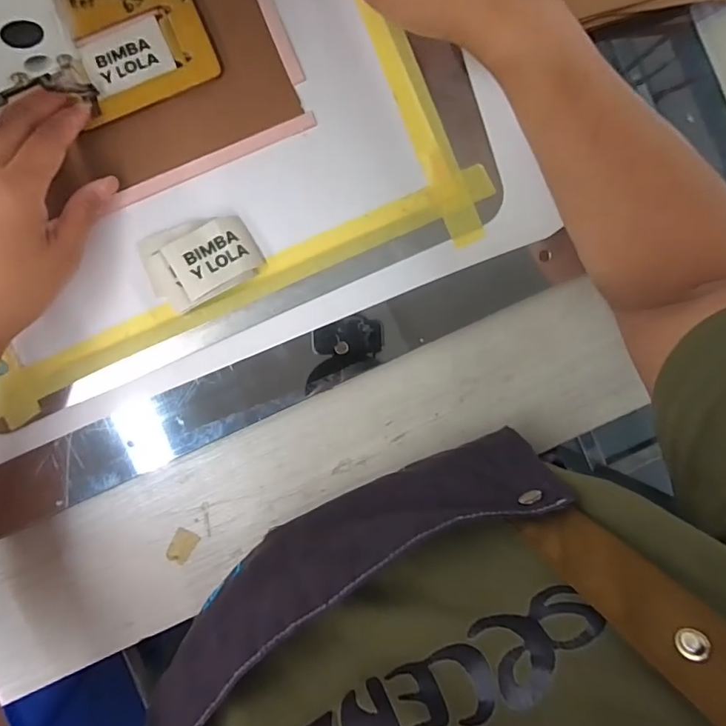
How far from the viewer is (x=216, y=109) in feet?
1.02

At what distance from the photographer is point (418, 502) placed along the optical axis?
0.26 metres

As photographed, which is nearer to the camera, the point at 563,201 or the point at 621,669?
the point at 621,669

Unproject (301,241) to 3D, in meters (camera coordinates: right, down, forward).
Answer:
(-0.044, -0.088, 0.327)

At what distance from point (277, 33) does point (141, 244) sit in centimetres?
17.4

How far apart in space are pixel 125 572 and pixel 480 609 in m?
0.26

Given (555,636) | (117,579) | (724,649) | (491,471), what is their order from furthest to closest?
(117,579)
(491,471)
(555,636)
(724,649)

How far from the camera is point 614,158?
27.3 cm

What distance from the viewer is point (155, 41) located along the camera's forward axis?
306 millimetres

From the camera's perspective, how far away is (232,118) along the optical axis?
1.028 ft

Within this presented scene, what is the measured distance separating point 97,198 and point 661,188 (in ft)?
1.13

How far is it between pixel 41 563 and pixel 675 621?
392 mm

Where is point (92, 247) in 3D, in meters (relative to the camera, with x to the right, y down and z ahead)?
(-0.185, -0.080, 0.309)

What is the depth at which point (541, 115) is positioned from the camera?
28.5 centimetres

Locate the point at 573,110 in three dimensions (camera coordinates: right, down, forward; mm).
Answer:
(121, -148, 272)

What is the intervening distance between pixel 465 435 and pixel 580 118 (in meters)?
0.22

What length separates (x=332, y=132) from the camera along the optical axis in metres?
0.32

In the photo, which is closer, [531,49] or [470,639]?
[470,639]

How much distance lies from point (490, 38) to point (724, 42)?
0.23 m

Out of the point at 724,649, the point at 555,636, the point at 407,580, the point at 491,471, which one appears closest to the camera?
the point at 724,649

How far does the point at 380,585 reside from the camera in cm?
24.3

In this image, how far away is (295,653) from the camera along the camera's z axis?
22.9 cm
